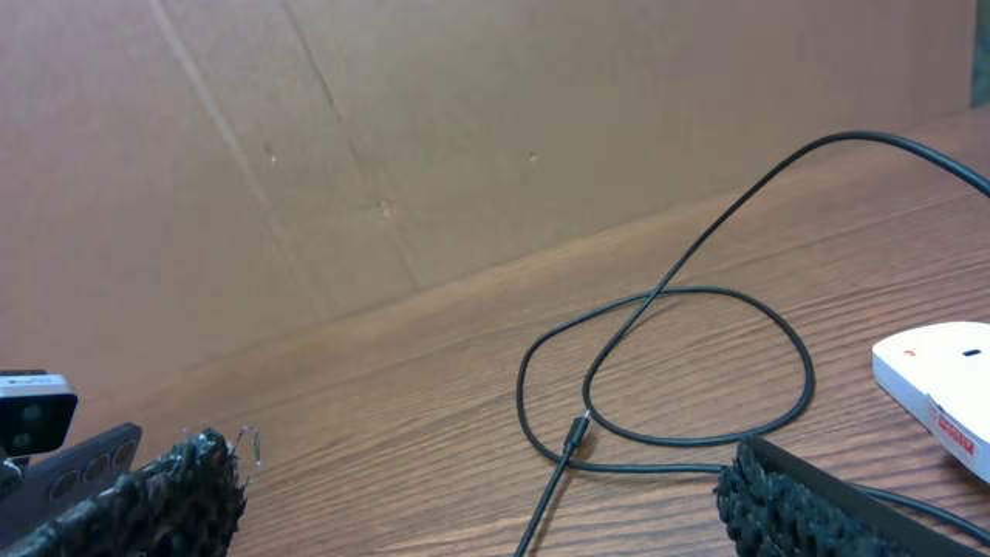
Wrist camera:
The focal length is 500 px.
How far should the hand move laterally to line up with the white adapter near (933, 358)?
right 24 centimeters
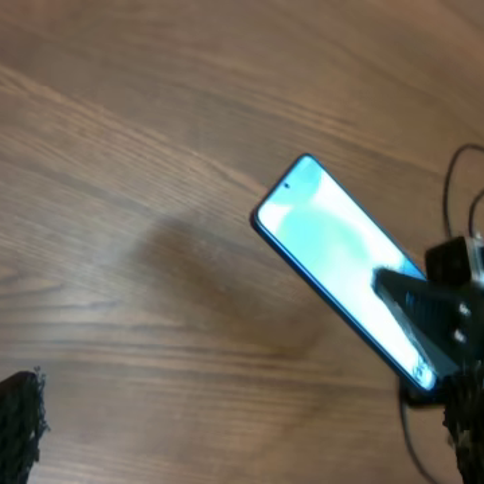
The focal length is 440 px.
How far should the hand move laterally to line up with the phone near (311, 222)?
right 5 centimeters
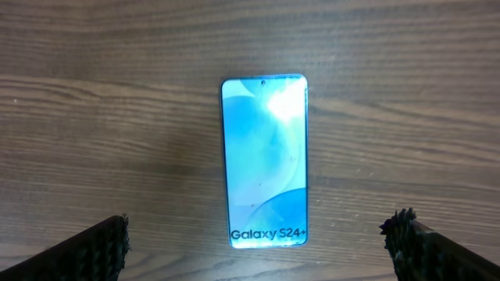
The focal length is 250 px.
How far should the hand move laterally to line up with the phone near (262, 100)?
right 1 centimeter
